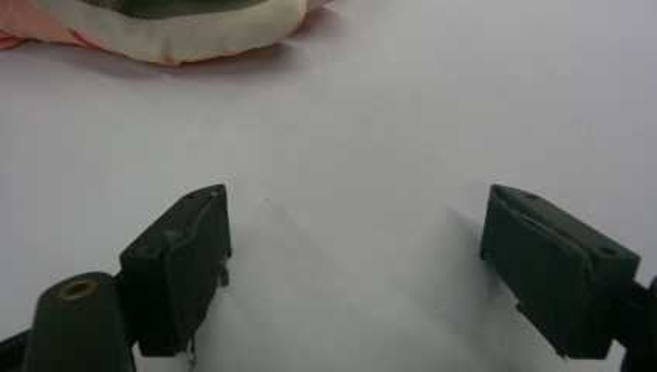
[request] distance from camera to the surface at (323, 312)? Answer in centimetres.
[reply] 10.3 centimetres
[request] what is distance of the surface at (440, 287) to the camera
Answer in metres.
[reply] 0.108 metres
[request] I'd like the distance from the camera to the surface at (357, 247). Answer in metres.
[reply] 0.114 metres
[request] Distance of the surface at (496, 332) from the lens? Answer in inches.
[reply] 3.9 inches
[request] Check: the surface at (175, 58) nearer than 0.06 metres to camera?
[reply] no
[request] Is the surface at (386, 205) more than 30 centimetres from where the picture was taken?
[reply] no
